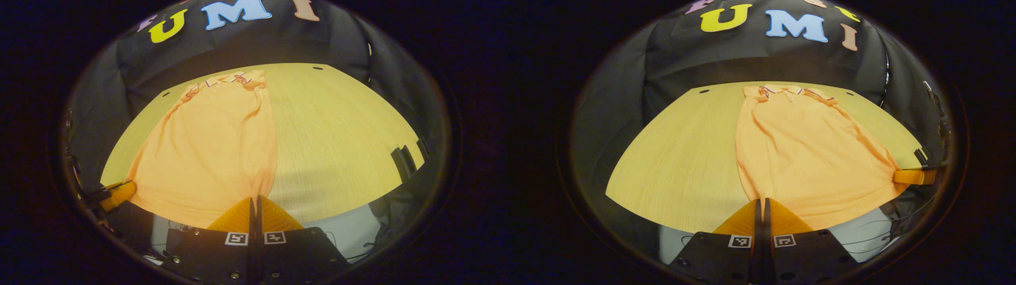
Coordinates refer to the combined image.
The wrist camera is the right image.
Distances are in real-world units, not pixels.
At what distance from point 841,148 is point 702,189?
0.28 m

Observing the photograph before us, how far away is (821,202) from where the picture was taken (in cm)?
15.2

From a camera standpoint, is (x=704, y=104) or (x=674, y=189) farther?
(x=704, y=104)

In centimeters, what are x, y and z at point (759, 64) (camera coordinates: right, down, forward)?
(-1.9, -56.2, 62.6)

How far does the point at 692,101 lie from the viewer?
48.5 cm

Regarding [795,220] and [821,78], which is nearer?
[795,220]

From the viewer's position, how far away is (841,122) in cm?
32.2

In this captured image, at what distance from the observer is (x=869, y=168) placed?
18.9cm

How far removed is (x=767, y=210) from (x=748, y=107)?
349mm

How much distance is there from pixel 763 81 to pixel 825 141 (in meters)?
0.66

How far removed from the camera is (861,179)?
0.567 ft

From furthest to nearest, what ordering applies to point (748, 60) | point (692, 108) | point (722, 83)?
point (722, 83) → point (748, 60) → point (692, 108)

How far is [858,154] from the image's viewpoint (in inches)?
8.75

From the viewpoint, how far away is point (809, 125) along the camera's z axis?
0.31 m

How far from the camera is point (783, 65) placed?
0.63m

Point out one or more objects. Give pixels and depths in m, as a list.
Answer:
- orange polo shirt (802, 150): 0.239 m
- wooden table (679, 158): 0.220 m

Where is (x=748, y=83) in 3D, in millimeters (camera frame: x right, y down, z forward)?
(-83, -432, 679)

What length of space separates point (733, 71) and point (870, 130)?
0.79 m
